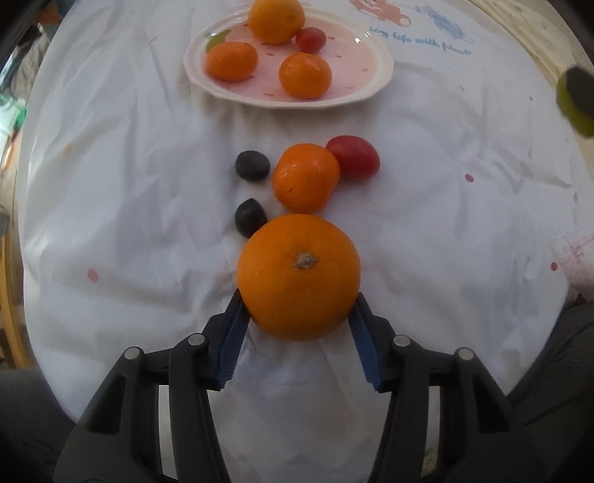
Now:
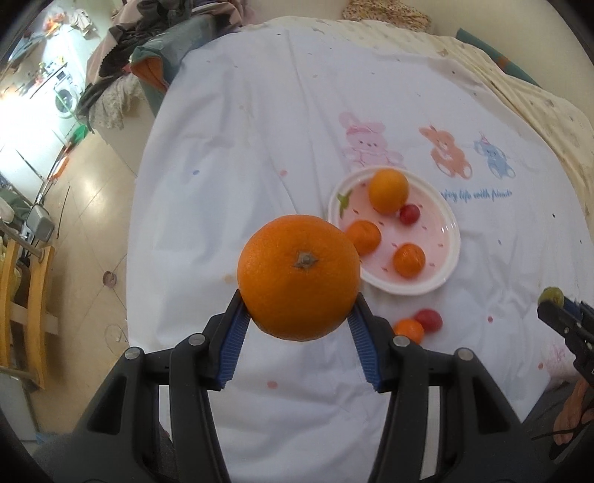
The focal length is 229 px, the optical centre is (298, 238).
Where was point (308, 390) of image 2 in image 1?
[138, 283]
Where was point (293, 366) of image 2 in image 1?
[113, 240]
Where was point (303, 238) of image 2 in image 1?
moved
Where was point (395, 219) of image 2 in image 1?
[292, 47]
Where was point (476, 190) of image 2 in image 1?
[419, 37]
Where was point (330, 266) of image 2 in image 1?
moved
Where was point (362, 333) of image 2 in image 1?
on the gripper
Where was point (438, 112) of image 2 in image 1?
out of view
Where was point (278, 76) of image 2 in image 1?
out of view
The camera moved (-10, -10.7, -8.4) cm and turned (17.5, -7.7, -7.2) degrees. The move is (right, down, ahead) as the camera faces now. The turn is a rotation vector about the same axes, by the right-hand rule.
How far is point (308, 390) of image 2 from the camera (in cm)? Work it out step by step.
In image 1: (138, 283)
Lens distortion: too large to triangulate
Estimated depth ≈ 20.1 cm
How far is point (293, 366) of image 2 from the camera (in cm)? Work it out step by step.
In image 1: (113, 240)
Lens distortion: too large to triangulate
Estimated depth ≈ 20.8 cm
